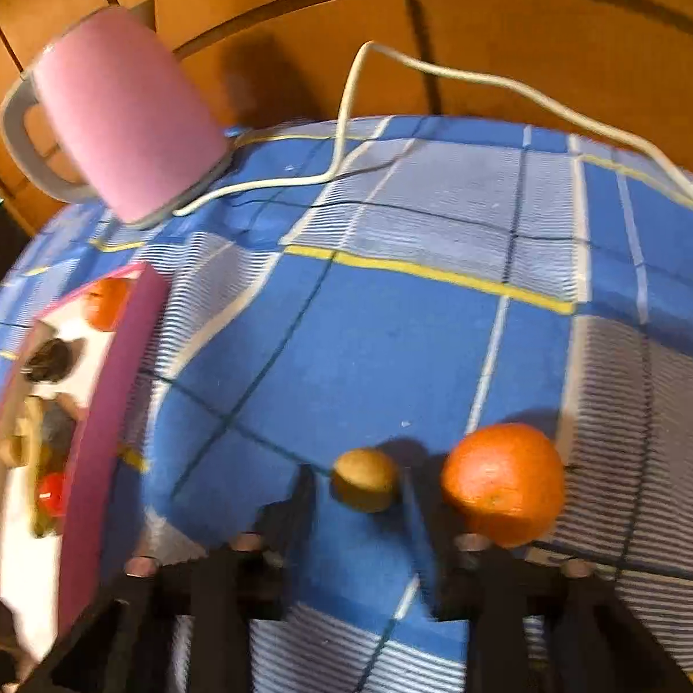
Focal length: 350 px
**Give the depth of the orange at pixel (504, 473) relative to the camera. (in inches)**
Roughly 3.6 inches.

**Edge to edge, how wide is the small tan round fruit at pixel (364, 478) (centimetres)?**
It's about 2.2 centimetres across.

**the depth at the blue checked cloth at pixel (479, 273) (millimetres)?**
Roughly 166 millimetres from the viewpoint.

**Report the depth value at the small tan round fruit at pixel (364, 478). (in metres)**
Around 0.113 metres.

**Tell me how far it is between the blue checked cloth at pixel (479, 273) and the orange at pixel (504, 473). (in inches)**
roughly 4.4 inches

